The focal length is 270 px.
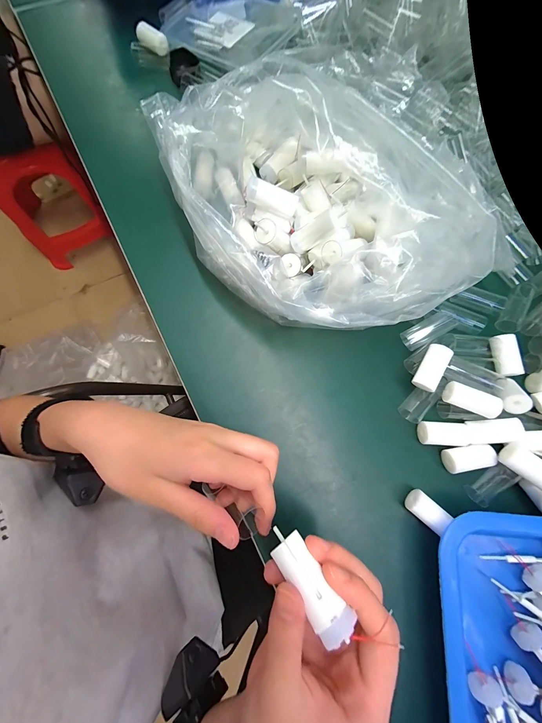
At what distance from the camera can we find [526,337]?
288mm

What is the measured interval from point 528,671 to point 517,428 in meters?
0.183

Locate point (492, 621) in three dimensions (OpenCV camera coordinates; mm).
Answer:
(183, 215, 223)

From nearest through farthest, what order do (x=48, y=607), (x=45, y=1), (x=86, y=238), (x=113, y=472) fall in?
(x=113, y=472), (x=48, y=607), (x=45, y=1), (x=86, y=238)

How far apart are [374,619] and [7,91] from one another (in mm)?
1087

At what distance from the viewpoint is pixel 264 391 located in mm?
265

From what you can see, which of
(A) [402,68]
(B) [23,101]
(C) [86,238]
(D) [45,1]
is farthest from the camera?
(C) [86,238]

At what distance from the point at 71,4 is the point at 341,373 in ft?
2.161

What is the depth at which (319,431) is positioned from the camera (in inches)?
10.17

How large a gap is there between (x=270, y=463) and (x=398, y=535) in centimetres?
14.9

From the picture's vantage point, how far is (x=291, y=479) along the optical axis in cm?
24.7

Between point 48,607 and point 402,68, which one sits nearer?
point 48,607

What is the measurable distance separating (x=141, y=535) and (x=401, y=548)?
282 millimetres

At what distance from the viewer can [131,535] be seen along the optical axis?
0.308 meters

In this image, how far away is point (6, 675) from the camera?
156 millimetres

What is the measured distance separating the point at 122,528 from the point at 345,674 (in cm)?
26.3

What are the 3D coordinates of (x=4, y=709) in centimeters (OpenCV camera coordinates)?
(-14.6, 19.0, 14.7)

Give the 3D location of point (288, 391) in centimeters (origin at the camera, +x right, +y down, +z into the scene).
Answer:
(1.7, 3.0, 26.6)

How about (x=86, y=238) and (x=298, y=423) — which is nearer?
(x=298, y=423)

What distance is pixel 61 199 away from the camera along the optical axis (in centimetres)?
117.2

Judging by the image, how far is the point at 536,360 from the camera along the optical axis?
0.900ft

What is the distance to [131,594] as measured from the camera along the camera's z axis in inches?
10.45
